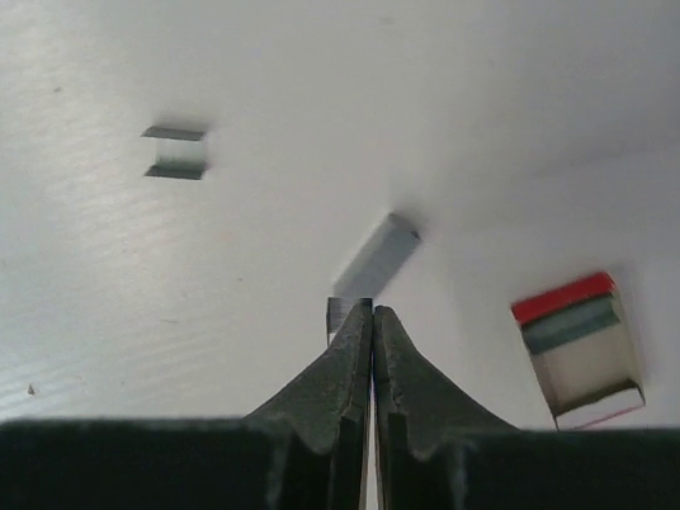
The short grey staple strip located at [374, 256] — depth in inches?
7.4 inches
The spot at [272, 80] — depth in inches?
6.2 inches
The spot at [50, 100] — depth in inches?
6.3 inches
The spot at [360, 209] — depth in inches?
7.1 inches
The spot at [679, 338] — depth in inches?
8.4 inches
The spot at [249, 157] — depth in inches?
6.7 inches
